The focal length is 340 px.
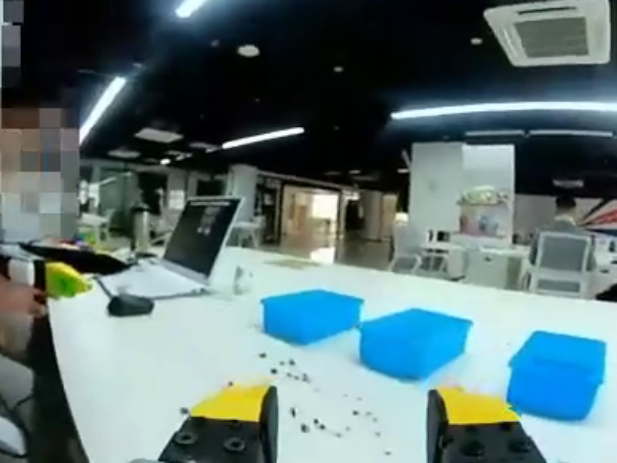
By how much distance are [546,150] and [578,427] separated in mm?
5323

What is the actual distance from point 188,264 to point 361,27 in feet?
8.346

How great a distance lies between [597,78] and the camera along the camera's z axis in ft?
6.814

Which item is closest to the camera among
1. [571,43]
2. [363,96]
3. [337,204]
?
[571,43]

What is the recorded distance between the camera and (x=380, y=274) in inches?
48.83

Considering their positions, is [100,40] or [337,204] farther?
[337,204]

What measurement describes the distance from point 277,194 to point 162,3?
10.714 ft

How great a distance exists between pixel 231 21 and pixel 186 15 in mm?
460

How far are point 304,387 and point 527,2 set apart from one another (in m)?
2.413

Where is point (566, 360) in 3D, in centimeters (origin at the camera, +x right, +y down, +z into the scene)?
(36.5, 19.0, 35.1)

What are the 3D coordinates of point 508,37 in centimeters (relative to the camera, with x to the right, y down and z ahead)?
(144.4, -147.9, 188.2)

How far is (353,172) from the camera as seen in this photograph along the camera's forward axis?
4968mm

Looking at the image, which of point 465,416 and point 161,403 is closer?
point 465,416

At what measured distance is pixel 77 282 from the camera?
239 millimetres

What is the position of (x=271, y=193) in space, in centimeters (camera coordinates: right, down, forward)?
(-56.9, -57.4, 505.2)

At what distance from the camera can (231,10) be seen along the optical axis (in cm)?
237.6

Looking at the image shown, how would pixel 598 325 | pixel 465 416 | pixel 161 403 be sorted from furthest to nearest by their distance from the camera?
pixel 598 325 → pixel 161 403 → pixel 465 416

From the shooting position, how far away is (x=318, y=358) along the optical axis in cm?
46.4

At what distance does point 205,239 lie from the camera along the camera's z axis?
2.880 ft

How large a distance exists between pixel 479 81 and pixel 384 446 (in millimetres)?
3669

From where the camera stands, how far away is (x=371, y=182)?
4935mm

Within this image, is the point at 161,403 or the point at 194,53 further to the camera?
the point at 194,53

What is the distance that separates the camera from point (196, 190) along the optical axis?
5126 mm
